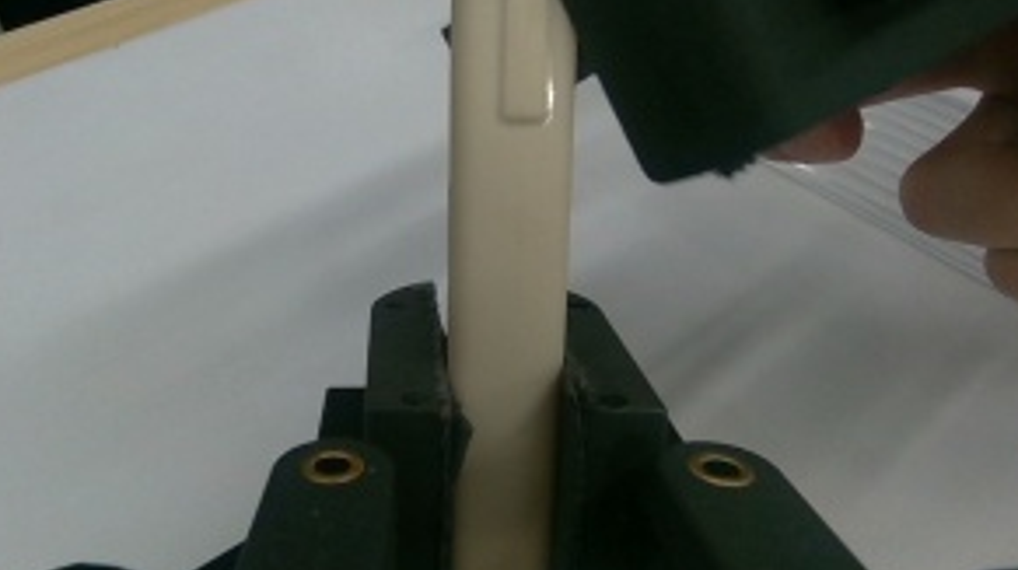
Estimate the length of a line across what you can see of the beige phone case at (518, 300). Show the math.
Real span: about 1.2 cm
Opposite edges: (448, 299), (564, 301)
Apparent span = sqrt((564 - 448)^2 + (301 - 299)^2) = 116 px
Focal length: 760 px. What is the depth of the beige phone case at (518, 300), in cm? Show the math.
Distance = focal length * real span / apparent span = 760 * 1.2 / 116 = 7.9 cm
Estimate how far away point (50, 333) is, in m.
0.235
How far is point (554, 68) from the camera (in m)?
0.076
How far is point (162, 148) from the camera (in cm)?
30.0
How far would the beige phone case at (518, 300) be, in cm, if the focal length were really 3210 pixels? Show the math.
Distance = focal length * real span / apparent span = 3210 * 1.2 / 116 = 33.2 cm
